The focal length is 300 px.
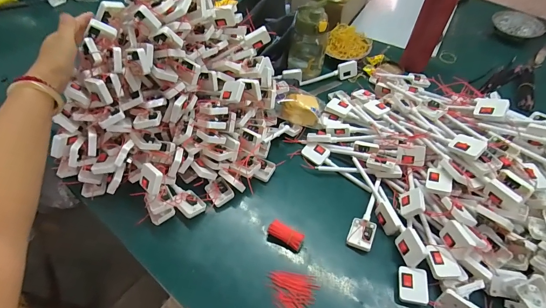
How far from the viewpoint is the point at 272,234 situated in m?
0.484

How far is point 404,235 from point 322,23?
43.9 cm

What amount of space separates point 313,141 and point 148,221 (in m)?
0.331

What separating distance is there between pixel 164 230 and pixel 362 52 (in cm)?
61.3

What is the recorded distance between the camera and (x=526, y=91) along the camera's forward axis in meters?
0.703

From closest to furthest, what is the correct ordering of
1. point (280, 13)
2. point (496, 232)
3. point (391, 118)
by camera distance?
point (496, 232) → point (391, 118) → point (280, 13)

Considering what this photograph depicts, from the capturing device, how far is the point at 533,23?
823mm

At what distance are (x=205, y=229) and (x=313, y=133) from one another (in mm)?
273

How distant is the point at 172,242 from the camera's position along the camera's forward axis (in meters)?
0.481

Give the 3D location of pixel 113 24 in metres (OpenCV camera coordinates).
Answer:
(-0.252, -0.205, 0.474)

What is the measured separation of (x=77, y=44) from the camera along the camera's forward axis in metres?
0.446

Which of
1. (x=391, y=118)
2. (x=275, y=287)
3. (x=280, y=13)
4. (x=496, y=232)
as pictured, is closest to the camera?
(x=275, y=287)

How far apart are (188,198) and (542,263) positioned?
525 millimetres

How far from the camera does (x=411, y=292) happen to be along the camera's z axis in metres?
0.436

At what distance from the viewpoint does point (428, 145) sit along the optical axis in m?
0.551

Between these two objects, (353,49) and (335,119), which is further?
(353,49)

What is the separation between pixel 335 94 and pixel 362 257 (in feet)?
1.185

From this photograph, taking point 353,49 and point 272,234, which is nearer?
point 272,234

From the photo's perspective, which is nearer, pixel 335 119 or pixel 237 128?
pixel 237 128

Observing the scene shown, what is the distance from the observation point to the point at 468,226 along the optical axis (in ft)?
1.525

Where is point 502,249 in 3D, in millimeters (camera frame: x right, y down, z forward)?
(344, 144, 464)

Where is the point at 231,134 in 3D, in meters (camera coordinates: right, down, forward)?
(-0.075, -0.035, 0.541)

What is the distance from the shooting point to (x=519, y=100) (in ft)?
2.266
